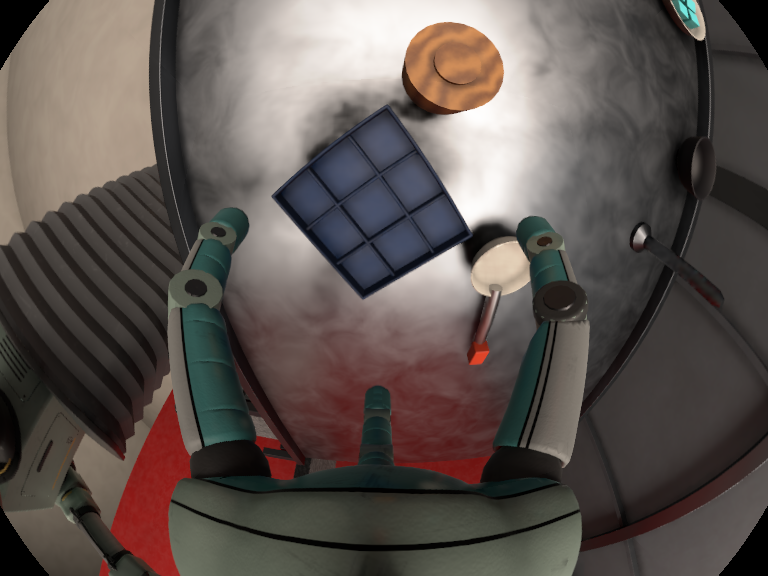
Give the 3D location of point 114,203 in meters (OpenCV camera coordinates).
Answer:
(-0.525, -0.165, 0.307)

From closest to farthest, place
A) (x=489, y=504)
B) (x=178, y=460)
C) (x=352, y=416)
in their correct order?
1. (x=489, y=504)
2. (x=352, y=416)
3. (x=178, y=460)

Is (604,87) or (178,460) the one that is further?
(178,460)

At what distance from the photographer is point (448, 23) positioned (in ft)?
0.367

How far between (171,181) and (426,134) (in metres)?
0.259

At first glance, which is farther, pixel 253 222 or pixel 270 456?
pixel 270 456

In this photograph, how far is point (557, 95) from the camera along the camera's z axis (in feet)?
0.558

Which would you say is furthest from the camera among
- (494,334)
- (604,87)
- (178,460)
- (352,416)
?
(178,460)

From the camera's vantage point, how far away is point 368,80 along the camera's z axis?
179 millimetres

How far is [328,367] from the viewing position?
0.373m

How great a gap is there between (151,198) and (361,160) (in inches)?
20.35

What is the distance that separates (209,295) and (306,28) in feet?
0.805

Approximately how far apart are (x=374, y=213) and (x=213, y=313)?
0.199 meters

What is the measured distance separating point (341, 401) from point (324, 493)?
0.441 m

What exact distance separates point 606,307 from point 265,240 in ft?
1.569

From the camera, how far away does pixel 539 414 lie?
4.6 centimetres

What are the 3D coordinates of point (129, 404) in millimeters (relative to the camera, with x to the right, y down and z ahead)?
(-367, 168, 230)

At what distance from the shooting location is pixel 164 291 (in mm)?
346

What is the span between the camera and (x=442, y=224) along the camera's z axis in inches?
9.72

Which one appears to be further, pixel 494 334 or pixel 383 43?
pixel 494 334

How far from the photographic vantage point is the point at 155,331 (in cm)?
30.3

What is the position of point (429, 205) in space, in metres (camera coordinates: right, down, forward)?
(0.040, -0.073, 0.227)

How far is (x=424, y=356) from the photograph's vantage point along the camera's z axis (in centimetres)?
35.6
